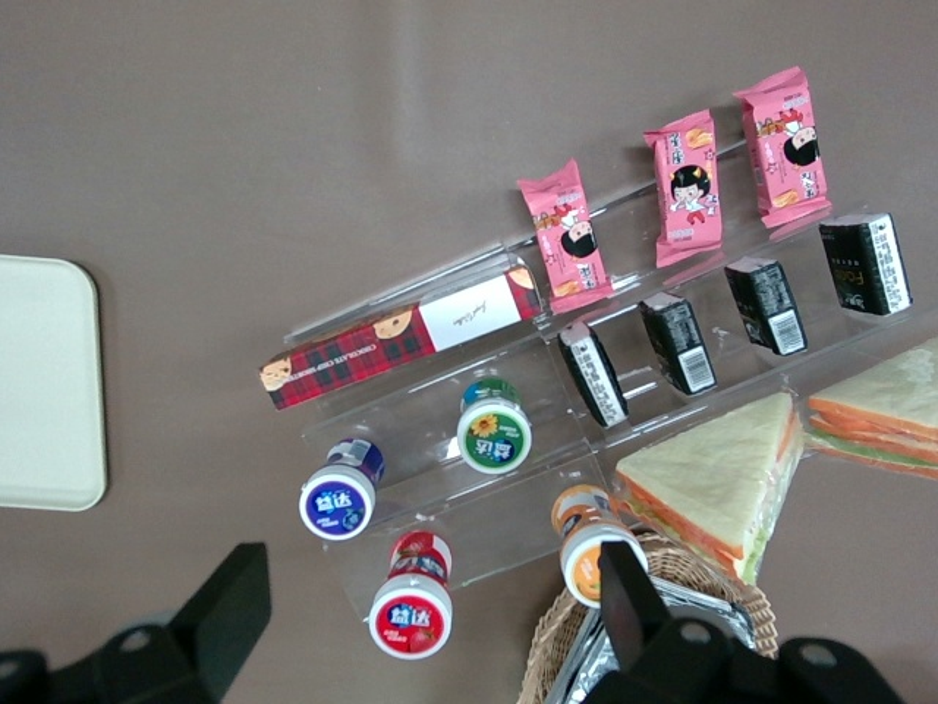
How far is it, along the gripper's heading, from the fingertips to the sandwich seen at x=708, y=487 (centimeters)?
21.1

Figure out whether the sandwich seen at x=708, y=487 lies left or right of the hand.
right

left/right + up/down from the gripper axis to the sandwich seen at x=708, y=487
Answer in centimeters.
right 16.2 / down 6.3

